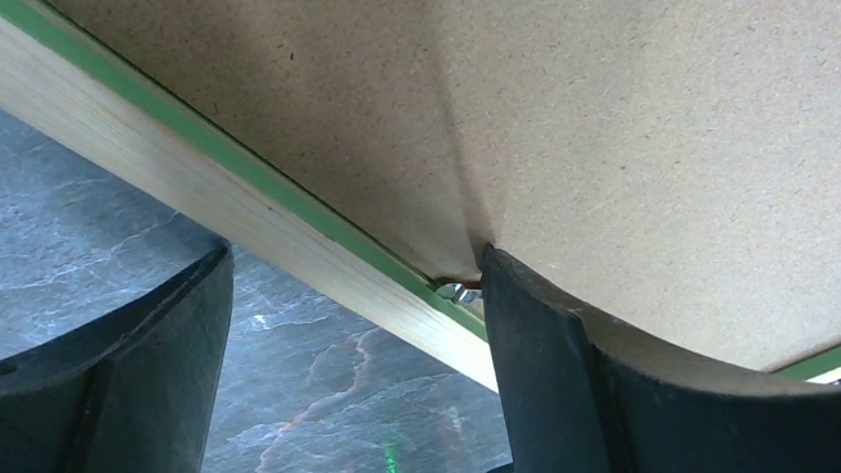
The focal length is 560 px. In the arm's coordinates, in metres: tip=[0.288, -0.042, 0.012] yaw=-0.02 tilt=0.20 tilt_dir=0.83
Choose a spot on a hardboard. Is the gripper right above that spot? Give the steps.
Hardboard: pixel (564, 71)
Where the gripper would land: (356, 260)
Gap right in the picture ≈ 0.048 m
Gap up in the picture ≈ 0.051 m
Picture right, in the arm's axes = (cos(yaw), sin(yaw)) = (cos(-0.02), sin(-0.02)) = (1.000, -0.020)
Picture up, in the arm's axes = (-sin(yaw), cos(yaw)) = (0.020, 1.000)
Move = gap right * picture right + gap up * picture up = 0.048 * (1.000, -0.020) + 0.051 * (0.020, 1.000) = (0.049, 0.050) m
Goal = tip + move = (0.288, -0.042) + (0.049, 0.050) = (0.337, 0.008) m
Distance to move = sqrt(0.049^2 + 0.050^2) = 0.070 m
Lined up (within 0.02 m)? 0.070 >= 0.02, so no
